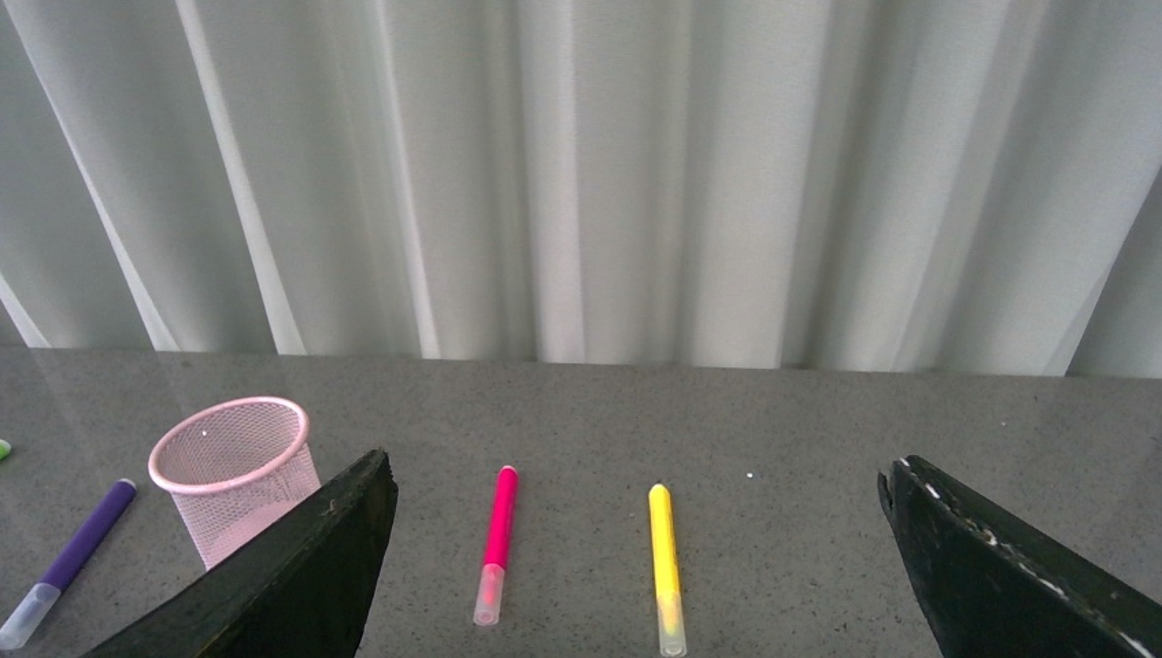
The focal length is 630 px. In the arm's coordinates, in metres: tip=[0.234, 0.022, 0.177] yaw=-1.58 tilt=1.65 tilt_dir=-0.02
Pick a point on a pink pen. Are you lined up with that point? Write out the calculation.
Pink pen: at (498, 542)
Where the gripper would land if it went straight down: below the image
Gap right in the image: about -0.064 m
Gap up in the image: about 0.246 m
Image right, in the arm's axes = (cos(yaw), sin(yaw)) = (cos(-1.58), sin(-1.58)) = (-0.009, -1.000)
Image up, in the arm's axes = (-sin(yaw), cos(yaw)) = (1.000, -0.009)
Move = gap right * image right + gap up * image up = -0.064 * (-0.009, -1.000) + 0.246 * (1.000, -0.009) = (0.247, 0.062) m
Goal = tip + move = (0.234, 0.022) + (0.247, 0.062) = (0.481, 0.084) m
Length of the move = sqrt(0.247^2 + 0.062^2) = 0.255 m
Lined up (within 0.02 m)? 0.255 >= 0.02, so no
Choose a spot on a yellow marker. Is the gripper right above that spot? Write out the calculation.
Yellow marker: at (663, 564)
Where the gripper would land if it went straight down: below the image
Gap right in the image: about 0.047 m
Gap up in the image: about 0.226 m
Image right, in the arm's axes = (cos(yaw), sin(yaw)) = (cos(-1.58), sin(-1.58)) = (-0.009, -1.000)
Image up, in the arm's axes = (-sin(yaw), cos(yaw)) = (1.000, -0.009)
Move = gap right * image right + gap up * image up = 0.047 * (-0.009, -1.000) + 0.226 * (1.000, -0.009) = (0.226, -0.049) m
Goal = tip + move = (0.234, 0.022) + (0.226, -0.049) = (0.460, -0.027) m
Length of the move = sqrt(0.226^2 + (-0.049)^2) = 0.231 m
Lined up (within 0.02 m)? 0.231 >= 0.02, so no
